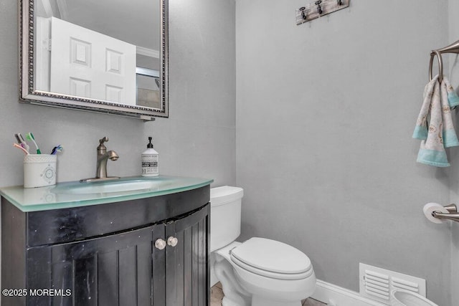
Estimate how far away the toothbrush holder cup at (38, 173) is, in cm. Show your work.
Edges: (40, 154), (40, 187)
Real span parallel to the image plane ~ 12.8 cm
Apparent span = 187 - 154 = 33 px
Focal length ~ 220 px
Depth = focal length * real span / apparent span = 220 * 12.8 / 33 = 85.3 cm
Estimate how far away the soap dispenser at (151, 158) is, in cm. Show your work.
Edges: (150, 136), (149, 176)
Real span parallel to the image plane ~ 22.5 cm
Apparent span = sqrt((150 - 149)**2 + (176 - 136)**2) = 40 px
Depth = focal length * real span / apparent span = 220 * 22.5 / 40 = 123.8 cm
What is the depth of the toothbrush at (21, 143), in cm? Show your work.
Edges: (16, 133), (28, 152)
Real span parallel to the image plane ~ 8.7 cm
Apparent span = sqrt((28 - 16)**2 + (152 - 133)**2) = 22 px
Depth = focal length * real span / apparent span = 220 * 8.7 / 22 = 87.0 cm
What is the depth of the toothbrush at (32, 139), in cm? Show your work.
Edges: (28, 132), (39, 154)
Real span parallel to the image plane ~ 9.6 cm
Apparent span = sqrt((39 - 28)**2 + (154 - 132)**2) = 25 px
Depth = focal length * real span / apparent span = 220 * 9.6 / 25 = 84.5 cm
